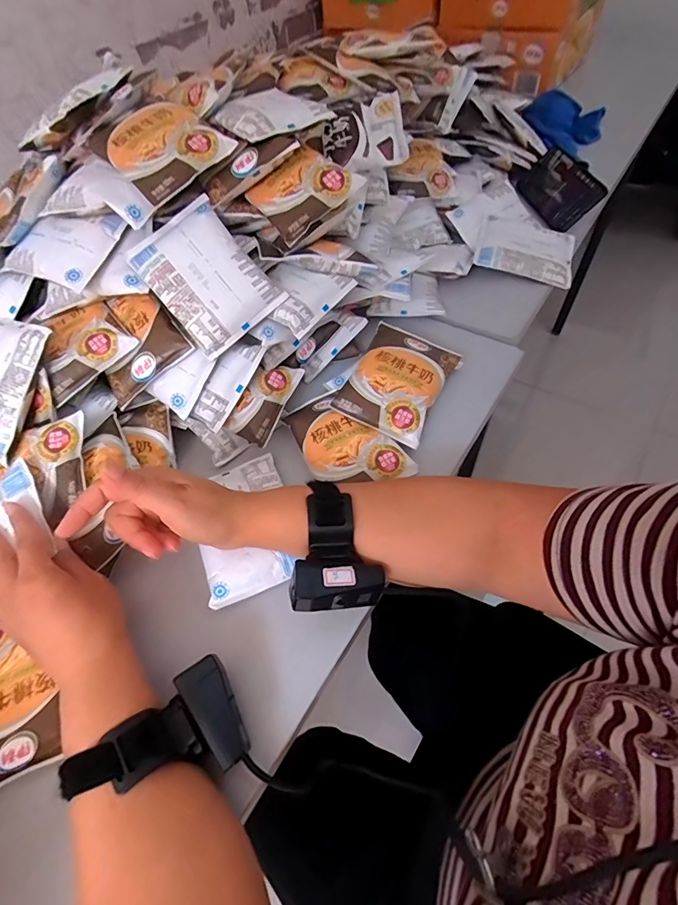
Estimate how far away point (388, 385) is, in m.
0.461
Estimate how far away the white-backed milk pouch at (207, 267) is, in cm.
42.4
